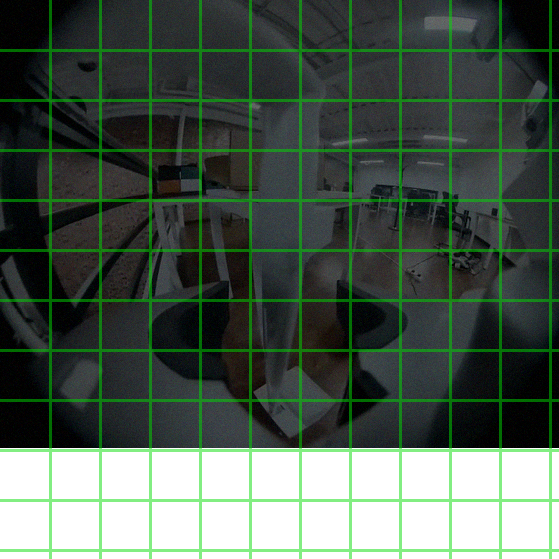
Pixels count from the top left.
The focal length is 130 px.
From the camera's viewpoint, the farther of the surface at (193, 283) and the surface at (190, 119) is the surface at (190, 119).
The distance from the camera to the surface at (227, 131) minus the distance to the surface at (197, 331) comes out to 2.61 m.
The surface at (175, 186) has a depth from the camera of 0.65 m.
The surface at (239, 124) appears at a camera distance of 2.77 m.
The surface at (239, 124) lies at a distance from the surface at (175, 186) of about 3.09 m.
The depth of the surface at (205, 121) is 2.28 m.
